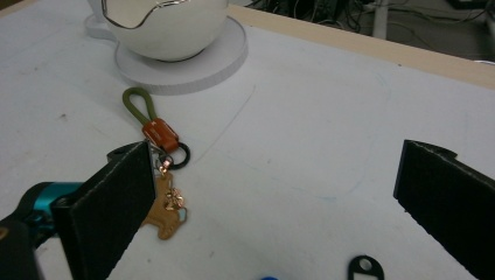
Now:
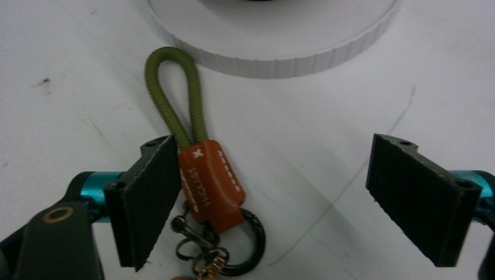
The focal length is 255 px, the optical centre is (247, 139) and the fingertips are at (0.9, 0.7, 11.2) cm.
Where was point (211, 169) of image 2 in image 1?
[161, 128]
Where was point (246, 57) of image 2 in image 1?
[173, 84]
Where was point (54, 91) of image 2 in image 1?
[69, 119]
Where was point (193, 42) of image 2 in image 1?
[146, 81]
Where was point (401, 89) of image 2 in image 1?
[249, 87]
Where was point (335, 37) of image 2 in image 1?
[214, 70]
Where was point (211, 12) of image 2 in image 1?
[154, 69]
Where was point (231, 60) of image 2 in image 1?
[166, 86]
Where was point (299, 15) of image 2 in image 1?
[196, 63]
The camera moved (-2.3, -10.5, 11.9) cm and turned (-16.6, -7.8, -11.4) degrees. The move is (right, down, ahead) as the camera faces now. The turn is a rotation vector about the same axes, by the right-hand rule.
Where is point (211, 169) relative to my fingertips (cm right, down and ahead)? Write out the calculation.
Same point in image 1: (161, 128)
Lens distortion: small
Corrected for the turn = (161, 128) rotated by (16.6, 7.8, 11.4) degrees = (205, 39)
Disparity in y = 39 - 169 = -130 px
Pixels from centre = 39 - 139 = -100 px
Depth = (focal length * move down - pixels from centre * move ahead) / disparity = (255 * (-10.5) - (-100) * 11.9) / (-130) = (-2677.5 - (-1190)) / (-130) = -1487.5 / (-130) = 11.4 cm
Right of the camera = (x - centre x) * depth / focal length = (211 - 247) * 11.4 / 255 = -1.6 cm
Down from the camera = (y - centre y) * depth / focal length = (169 - 139) * 11.4 / 255 = 1.3 cm
From the fingertips = (right, down, depth) - fingertips = (-1.6, 1.3, 11.4) - (0.9, 0.7, 11.2) = (-2.5, 0.6, 0.2) cm
Between the fingers? maybe
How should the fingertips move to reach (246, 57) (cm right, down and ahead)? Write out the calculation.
Same point in image 1: (173, 84)
Lens distortion: small
Corrected for the turn = (173, 84) rotated by (16.6, 7.8, 11.4) degrees = (224, -10)
Disparity in y = -10 - 57 = -67 px
Pixels from centre = -10 - 139 = -149 px
Depth = (focal length * move down - pixels from centre * move ahead) / disparity = (255 * (-10.5) - (-149) * 11.9) / (-67) = (-2677.5 - (-1773.1)) / (-67) = -904.4 / (-67) = 13.5 cm
Right of the camera = (x - centre x) * depth / focal length = (246 - 247) * 13.5 / 255 = -0.1 cm
Down from the camera = (y - centre y) * depth / focal length = (57 - 139) * 13.5 / 255 = -4.3 cm
From the fingertips = (right, down, depth) - fingertips = (-0.1, -4.3, 13.5) - (0.9, 0.7, 11.2) = (-1.0, -5.0, 2.3) cm
Between the fingers? no
